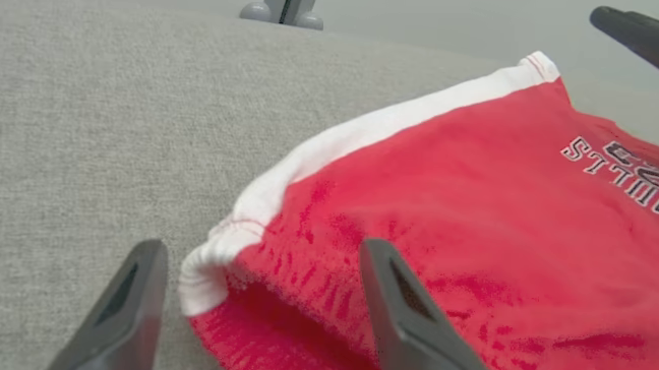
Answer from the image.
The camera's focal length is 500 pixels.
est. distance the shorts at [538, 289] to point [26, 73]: 0.198 m.
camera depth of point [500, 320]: 0.124 m.
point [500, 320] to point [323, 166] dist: 0.076 m.
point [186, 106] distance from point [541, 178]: 0.160 m.
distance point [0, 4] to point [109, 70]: 0.075 m.
